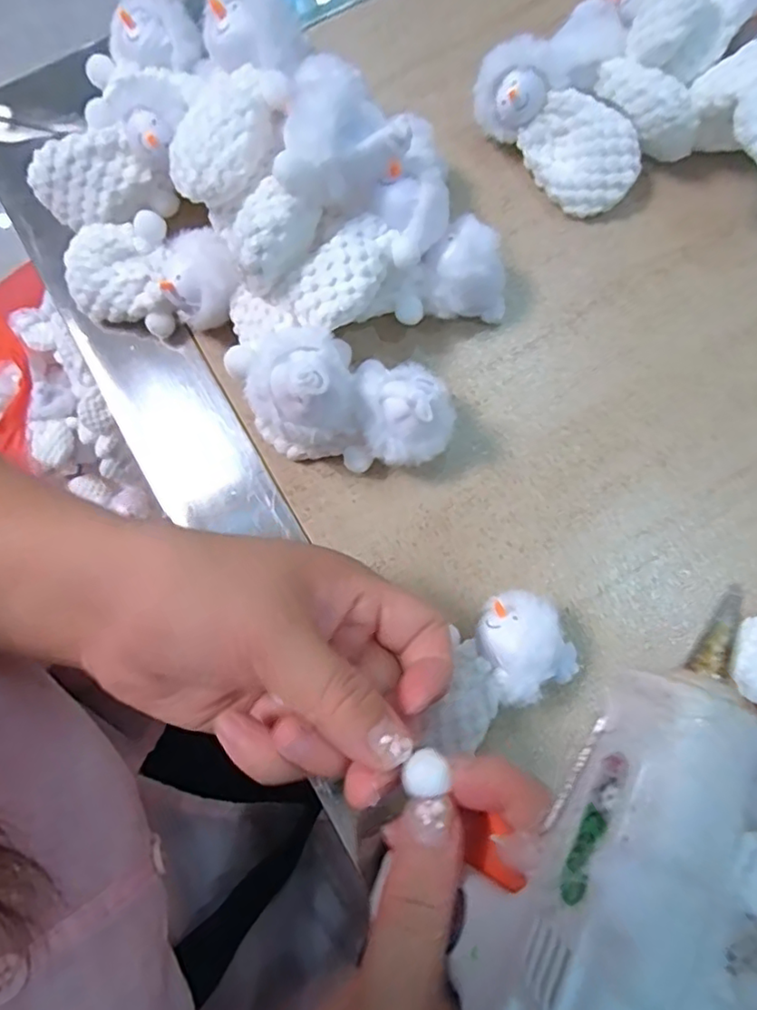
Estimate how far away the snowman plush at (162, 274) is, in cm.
26.5
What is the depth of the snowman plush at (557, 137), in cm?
28.2
